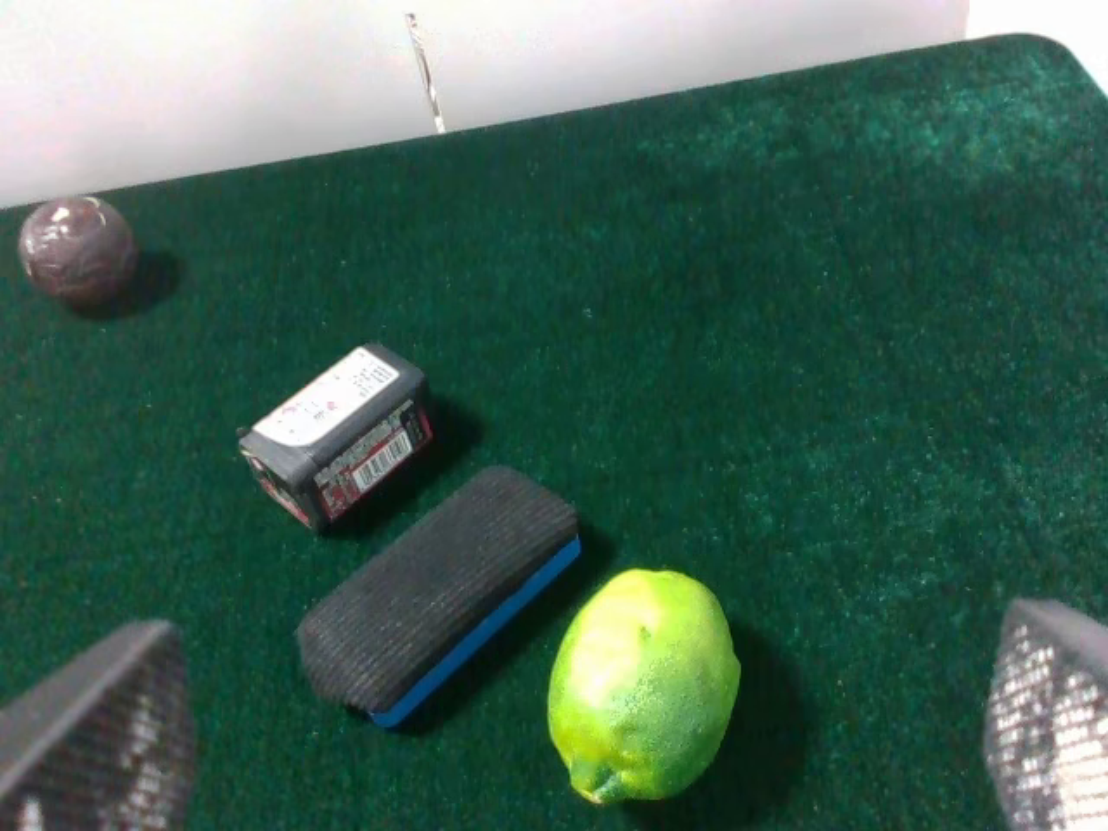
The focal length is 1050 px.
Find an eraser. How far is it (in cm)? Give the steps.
Pixel: (383, 641)
Edges: (322, 697), (547, 489)
Span in the image = √((547 - 322)² + (697 - 489)²) = 306 px
True span ≈ 11.9 cm
Distance = focal length × true span / span in the image = 1050 × 11.9 / 306 = 40.8 cm
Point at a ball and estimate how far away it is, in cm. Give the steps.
Pixel: (78, 255)
Edges: (73, 199), (82, 305)
Span in the image = √((82 - 73)² + (305 - 199)²) = 106 px
True span ≈ 5.7 cm
Distance = focal length × true span / span in the image = 1050 × 5.7 / 106 = 56.5 cm
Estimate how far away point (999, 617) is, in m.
0.404
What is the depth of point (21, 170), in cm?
68.4
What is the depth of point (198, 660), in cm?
43.7
